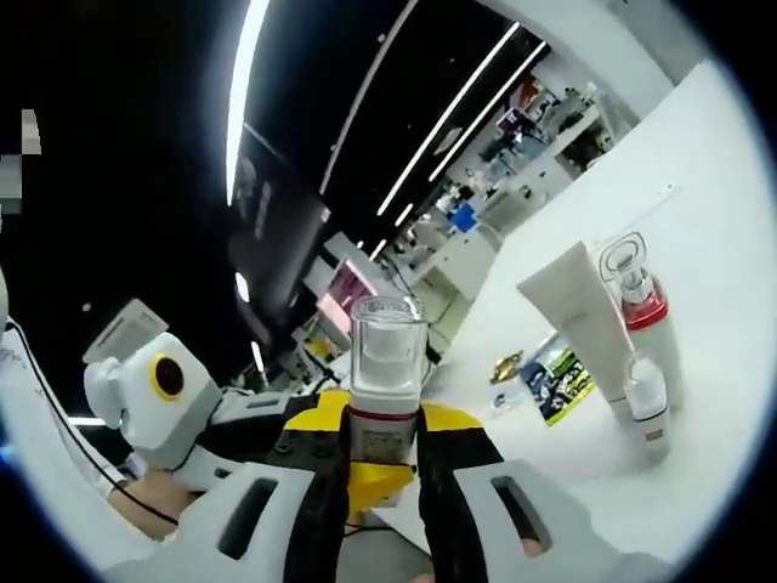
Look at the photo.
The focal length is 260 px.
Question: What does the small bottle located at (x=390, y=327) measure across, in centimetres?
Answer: 2.7 cm

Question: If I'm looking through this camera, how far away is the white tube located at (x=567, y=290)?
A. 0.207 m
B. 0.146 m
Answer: B

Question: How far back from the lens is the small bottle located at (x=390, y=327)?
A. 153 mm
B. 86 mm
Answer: B

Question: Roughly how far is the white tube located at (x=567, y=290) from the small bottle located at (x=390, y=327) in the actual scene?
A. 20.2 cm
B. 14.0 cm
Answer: B

